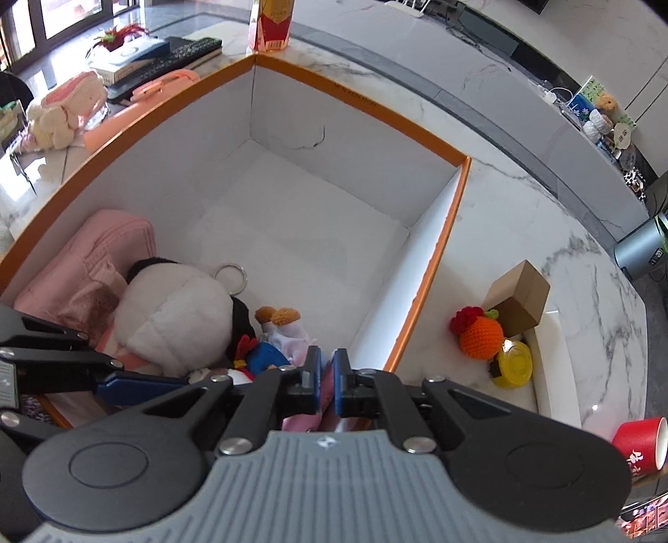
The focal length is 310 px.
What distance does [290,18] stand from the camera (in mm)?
384

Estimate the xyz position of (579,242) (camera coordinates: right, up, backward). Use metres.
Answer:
(0.442, 0.067, -0.419)

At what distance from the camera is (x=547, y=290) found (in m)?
0.263

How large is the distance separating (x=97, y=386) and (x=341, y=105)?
0.267 metres

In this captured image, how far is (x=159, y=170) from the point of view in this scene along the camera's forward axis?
0.694 ft

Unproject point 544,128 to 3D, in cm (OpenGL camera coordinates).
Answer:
(109.0, 76.8, -116.6)

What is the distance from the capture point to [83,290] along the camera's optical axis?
0.476 feet

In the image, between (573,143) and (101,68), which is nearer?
(101,68)

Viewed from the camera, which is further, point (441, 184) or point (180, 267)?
point (441, 184)

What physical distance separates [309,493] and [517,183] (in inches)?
20.96

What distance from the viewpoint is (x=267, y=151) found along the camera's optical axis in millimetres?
315

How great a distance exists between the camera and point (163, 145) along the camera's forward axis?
0.649 ft

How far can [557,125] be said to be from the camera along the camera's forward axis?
1.107 metres

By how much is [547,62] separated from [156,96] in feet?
6.105

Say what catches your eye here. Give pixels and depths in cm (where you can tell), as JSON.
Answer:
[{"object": "orange crocheted fruit", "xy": [480, 336], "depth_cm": 24.9}, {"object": "small brown carton", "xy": [520, 299], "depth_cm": 24.7}, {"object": "red cup", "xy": [641, 445]}, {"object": "marble desk", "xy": [576, 234], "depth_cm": 42.7}]

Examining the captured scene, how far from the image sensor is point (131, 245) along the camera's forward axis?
0.593 feet

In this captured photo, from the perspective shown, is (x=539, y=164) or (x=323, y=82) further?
(x=539, y=164)

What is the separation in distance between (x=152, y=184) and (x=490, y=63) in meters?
1.590
